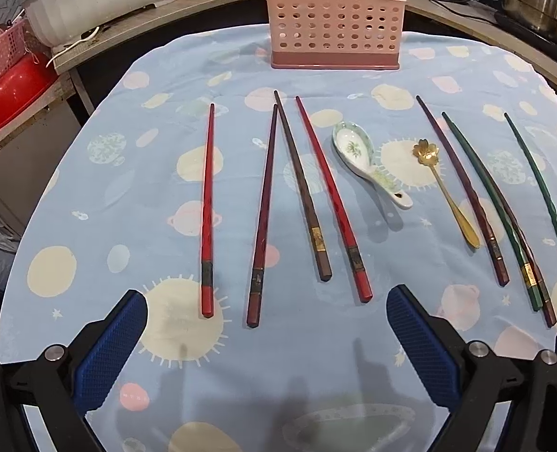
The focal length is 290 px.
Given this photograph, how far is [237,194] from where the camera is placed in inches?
9.56

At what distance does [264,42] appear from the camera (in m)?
0.395

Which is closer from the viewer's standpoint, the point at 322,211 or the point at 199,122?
the point at 322,211

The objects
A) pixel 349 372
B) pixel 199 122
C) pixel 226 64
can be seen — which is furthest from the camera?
pixel 226 64

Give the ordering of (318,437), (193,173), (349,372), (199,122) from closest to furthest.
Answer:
(318,437)
(349,372)
(193,173)
(199,122)

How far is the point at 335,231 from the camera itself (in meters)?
0.217

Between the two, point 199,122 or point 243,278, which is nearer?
point 243,278

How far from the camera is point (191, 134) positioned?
29.2 cm

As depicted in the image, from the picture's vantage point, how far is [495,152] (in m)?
0.250

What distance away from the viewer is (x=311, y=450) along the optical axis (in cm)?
13.2

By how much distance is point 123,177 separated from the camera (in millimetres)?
265

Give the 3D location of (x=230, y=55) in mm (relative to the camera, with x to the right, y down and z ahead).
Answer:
(-69, -252, 379)

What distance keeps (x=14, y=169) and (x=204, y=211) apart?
59.9 cm

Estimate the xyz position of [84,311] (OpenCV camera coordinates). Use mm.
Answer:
(-150, 70, 185)

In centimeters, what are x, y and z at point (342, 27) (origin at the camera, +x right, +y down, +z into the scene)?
(8.7, -25.5, 31.0)

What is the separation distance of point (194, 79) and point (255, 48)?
11.3 centimetres

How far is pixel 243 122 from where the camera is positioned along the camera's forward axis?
297mm

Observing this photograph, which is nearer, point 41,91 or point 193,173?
point 193,173

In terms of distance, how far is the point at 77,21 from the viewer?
0.404 m

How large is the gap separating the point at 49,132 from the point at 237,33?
0.463m

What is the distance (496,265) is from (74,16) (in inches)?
31.55

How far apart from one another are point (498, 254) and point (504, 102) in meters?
0.261

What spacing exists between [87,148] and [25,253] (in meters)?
0.151
